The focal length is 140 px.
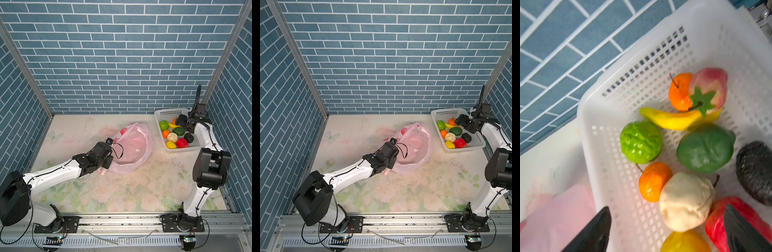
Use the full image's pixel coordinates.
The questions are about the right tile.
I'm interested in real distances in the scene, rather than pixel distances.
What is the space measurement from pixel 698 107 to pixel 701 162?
0.071 metres

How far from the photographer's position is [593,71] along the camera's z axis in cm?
34.8

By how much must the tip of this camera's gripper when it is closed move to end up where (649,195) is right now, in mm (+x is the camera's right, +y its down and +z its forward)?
(-6, 46, 123)

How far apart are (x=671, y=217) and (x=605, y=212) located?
126 mm

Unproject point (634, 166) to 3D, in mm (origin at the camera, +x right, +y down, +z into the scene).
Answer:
(-19, 72, 268)

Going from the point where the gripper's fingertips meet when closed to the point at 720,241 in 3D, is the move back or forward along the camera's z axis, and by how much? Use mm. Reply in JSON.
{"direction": "forward", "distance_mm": 58}

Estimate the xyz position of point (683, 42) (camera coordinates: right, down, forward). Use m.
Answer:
(0.060, -0.122, 0.220)

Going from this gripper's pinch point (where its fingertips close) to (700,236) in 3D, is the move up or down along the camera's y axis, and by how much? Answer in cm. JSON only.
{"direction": "down", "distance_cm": 9.4}

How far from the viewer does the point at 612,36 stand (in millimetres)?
284

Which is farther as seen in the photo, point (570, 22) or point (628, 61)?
point (570, 22)

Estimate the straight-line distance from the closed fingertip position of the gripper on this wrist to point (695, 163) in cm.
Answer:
11.2

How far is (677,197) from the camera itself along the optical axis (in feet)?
0.577

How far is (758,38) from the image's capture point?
0.138m

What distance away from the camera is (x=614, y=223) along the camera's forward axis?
194 millimetres

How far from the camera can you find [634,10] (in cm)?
25.4

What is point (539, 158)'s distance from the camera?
496mm

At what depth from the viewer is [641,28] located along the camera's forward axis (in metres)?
0.283

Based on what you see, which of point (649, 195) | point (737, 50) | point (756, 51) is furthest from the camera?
point (649, 195)

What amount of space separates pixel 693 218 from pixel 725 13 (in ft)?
0.781

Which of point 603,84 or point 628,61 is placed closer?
point 628,61

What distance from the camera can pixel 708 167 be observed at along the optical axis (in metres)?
0.181

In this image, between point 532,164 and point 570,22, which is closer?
point 570,22

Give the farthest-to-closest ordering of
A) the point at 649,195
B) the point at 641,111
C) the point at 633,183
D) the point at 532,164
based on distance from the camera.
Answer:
the point at 532,164, the point at 641,111, the point at 633,183, the point at 649,195

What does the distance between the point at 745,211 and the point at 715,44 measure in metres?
0.216

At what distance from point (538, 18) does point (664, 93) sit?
0.220 metres

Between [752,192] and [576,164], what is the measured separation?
398 mm

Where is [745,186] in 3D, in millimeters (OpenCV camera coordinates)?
(129, 74, 165)
